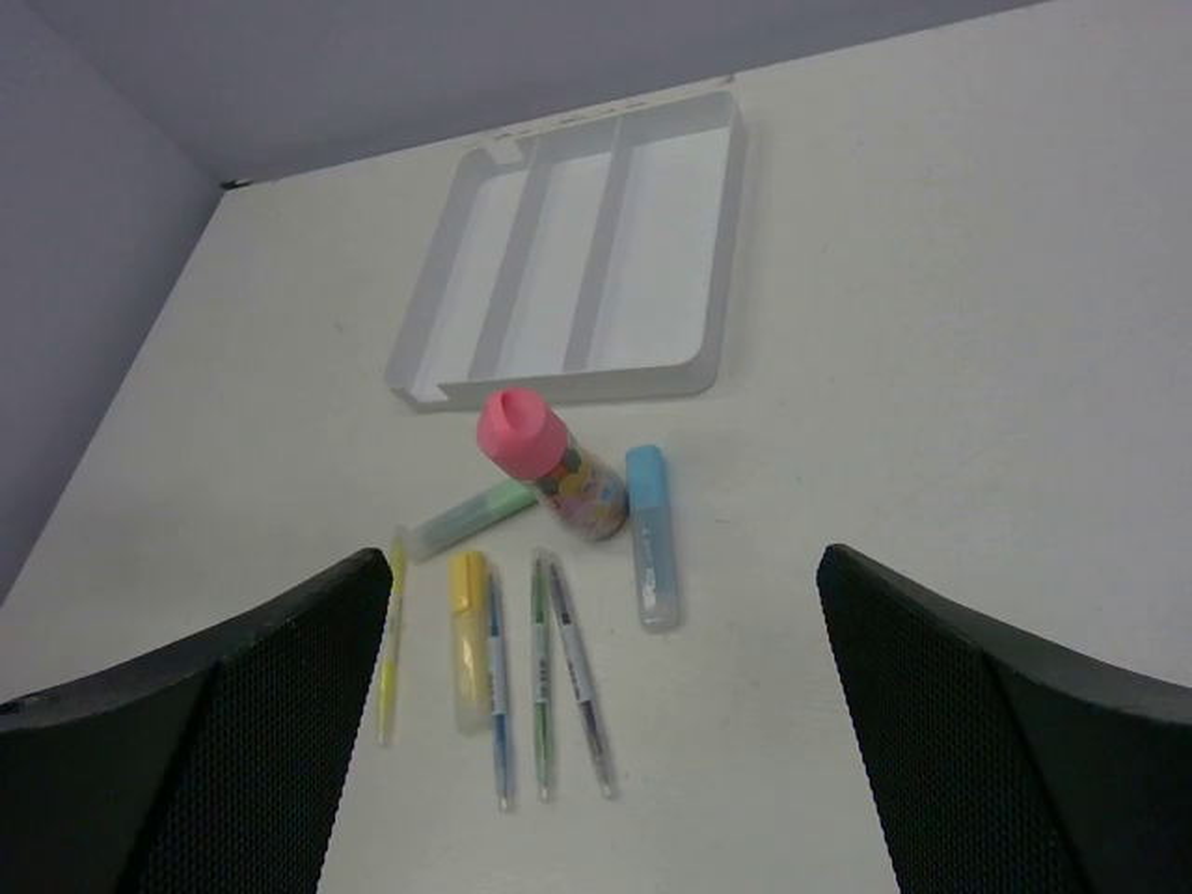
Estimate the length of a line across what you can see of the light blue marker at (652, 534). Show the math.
True size ≈ 11.7 cm
Opposite edges: (643, 445), (662, 631)
Apparent size = √((662 - 643)² + (631 - 445)²) = 187 px
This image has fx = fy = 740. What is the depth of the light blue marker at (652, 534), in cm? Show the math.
Depth = focal length × true size / apparent size = 740 × 11.7 / 187 = 46.3 cm
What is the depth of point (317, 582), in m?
0.122
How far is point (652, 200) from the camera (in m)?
0.594
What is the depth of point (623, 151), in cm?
62.6
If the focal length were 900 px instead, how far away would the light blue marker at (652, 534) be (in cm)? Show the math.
Depth = focal length × true size / apparent size = 900 × 11.7 / 187 = 56.3 cm
